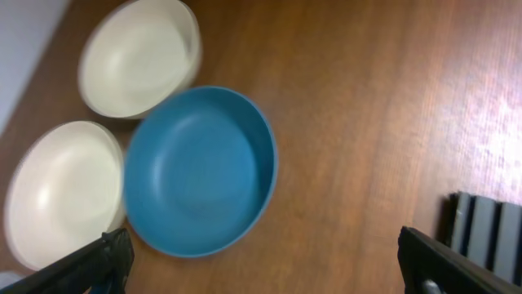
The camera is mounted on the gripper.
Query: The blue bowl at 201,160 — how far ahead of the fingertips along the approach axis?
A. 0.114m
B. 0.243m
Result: B.
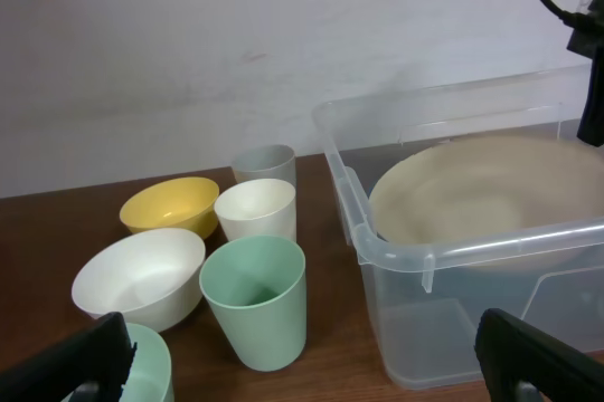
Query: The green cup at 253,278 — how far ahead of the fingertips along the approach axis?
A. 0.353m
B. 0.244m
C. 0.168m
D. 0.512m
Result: C.
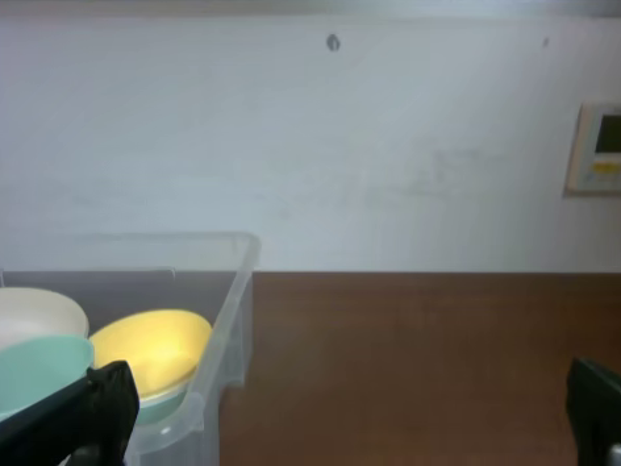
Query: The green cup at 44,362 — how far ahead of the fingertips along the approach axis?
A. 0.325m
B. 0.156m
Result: B.
